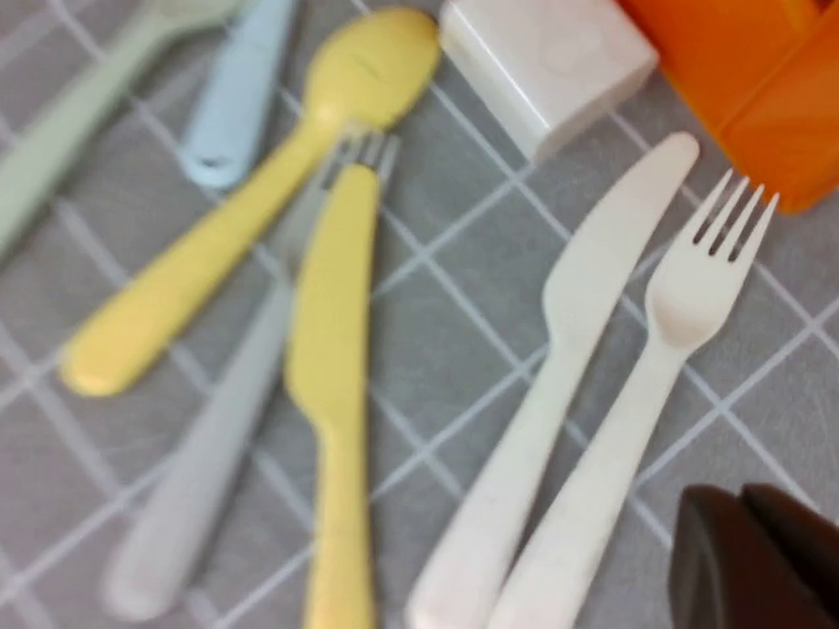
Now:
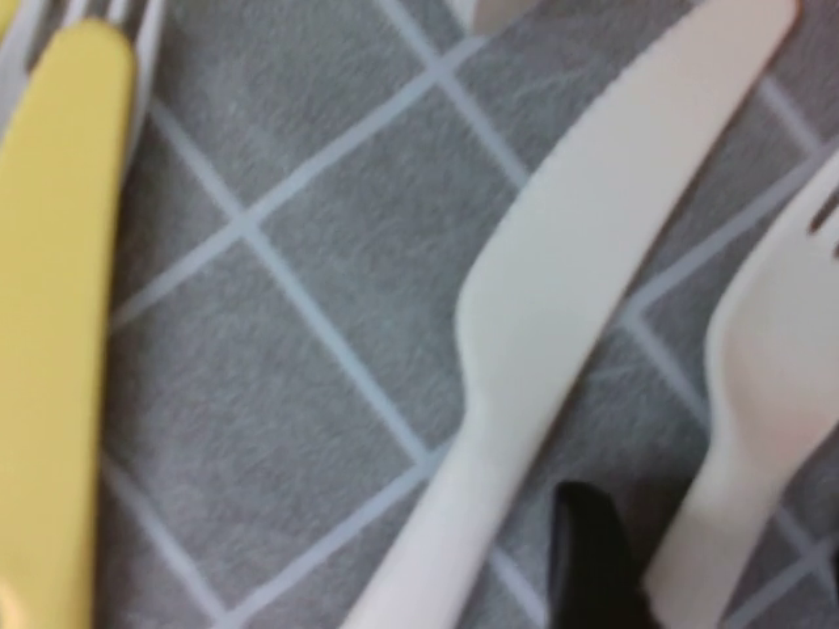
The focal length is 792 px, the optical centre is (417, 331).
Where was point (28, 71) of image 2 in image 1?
[326, 188]
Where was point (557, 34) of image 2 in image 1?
[572, 160]
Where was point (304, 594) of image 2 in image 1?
[463, 435]
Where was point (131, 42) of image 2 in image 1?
[376, 173]
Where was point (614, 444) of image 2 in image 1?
[614, 357]
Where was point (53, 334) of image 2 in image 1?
[345, 305]
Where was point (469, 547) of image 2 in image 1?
[546, 404]
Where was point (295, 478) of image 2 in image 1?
[455, 378]
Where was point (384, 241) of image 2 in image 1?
[493, 261]
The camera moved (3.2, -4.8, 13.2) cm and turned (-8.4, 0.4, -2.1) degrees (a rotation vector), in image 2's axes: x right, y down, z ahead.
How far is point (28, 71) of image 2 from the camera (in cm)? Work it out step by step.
Same point in image 1: (326, 188)
Lens distortion: small
Without the rotation = (326, 188) rotated by (8.4, -0.4, 2.1) degrees = (324, 60)
Parallax in x = 324 - 28 = 296 px
Pixels from centre = 324 - 417 = -93 px
Depth = (focal length · move right - pixels from centre · move ahead) / parallax = (792 · 3.2 - (-93) · 13.2) / 296 = (2534.4 - (-1227.6)) / 296 = 3762 / 296 = 12.7 cm
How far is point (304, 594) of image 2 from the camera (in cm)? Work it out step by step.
Same point in image 1: (463, 435)
Lens distortion: small
Without the rotation = (463, 435) rotated by (8.4, -0.4, 2.1) degrees = (455, 320)
Parallax in y = 320 - 594 = -274 px
Pixels from centre = 320 - 331 = -11 px
Depth = (focal length · move down - pixels from centre · move ahead) / parallax = (792 · (-4.8) - (-11) · 13.2) / (-274) = (-3801.6 - (-145.2)) / (-274) = -3656.4 / (-274) = 13.3 cm
